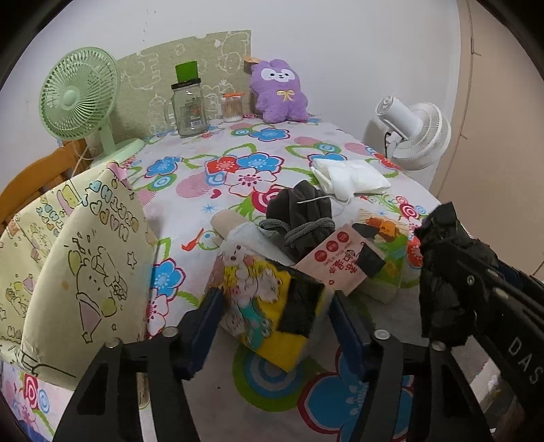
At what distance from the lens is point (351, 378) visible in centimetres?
10.5

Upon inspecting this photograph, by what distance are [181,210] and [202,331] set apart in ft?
0.596

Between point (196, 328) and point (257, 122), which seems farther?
point (257, 122)

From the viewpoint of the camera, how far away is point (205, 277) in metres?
0.163

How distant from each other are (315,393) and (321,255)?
9.2 cm

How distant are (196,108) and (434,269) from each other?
19.94 inches

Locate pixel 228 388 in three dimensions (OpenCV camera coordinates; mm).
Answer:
(-29, 94, 104)

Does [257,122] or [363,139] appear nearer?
[257,122]

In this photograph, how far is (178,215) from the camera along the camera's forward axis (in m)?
0.220

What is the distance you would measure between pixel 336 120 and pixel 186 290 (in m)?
0.742

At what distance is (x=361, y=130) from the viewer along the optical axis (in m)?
0.702

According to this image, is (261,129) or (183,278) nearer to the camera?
(183,278)

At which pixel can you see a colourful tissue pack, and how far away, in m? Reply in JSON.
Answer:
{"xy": [269, 303], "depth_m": 0.106}

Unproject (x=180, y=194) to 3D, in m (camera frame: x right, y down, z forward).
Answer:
(-0.122, -0.057, 0.252)

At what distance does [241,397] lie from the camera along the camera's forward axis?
10.0 cm

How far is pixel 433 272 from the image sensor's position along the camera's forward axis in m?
0.103

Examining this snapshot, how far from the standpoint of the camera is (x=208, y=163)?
30.8 cm

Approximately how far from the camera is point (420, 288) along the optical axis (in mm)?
111
